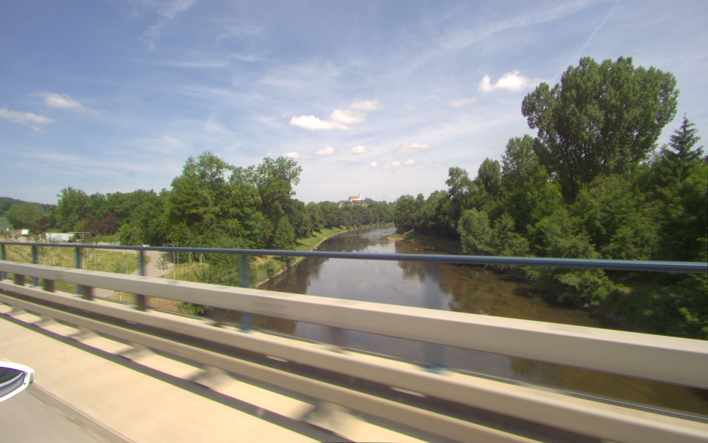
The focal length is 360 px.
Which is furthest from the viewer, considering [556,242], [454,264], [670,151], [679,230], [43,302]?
[670,151]

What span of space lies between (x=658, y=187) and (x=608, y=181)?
6223mm

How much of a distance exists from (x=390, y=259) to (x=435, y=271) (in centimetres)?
43

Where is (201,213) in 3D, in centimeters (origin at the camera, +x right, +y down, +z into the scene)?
(-2818, -263, 6657)

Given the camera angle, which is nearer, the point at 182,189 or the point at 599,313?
the point at 599,313

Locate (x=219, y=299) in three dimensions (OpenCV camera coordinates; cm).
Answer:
(-1703, 867, 4575)

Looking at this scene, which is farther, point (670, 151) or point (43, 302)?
point (670, 151)

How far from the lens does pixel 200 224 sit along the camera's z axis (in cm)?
6896

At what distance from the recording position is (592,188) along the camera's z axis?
5407 centimetres

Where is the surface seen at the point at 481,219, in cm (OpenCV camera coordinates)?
(2648, -167, 7570)

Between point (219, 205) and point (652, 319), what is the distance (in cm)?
6650

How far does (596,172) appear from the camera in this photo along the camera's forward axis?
60.5 m

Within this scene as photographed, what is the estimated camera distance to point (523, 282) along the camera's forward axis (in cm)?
6272

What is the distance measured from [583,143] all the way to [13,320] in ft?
243

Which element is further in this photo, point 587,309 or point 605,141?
point 605,141

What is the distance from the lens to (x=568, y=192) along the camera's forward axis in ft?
223

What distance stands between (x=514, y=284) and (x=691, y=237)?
124 ft

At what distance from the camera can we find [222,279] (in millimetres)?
45312

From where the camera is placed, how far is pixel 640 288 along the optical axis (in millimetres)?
39688

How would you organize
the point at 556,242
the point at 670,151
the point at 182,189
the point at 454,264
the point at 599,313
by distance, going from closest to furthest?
the point at 454,264 → the point at 599,313 → the point at 556,242 → the point at 670,151 → the point at 182,189

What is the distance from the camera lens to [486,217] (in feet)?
251

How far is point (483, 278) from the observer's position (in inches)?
3026

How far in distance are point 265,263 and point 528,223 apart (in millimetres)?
51745
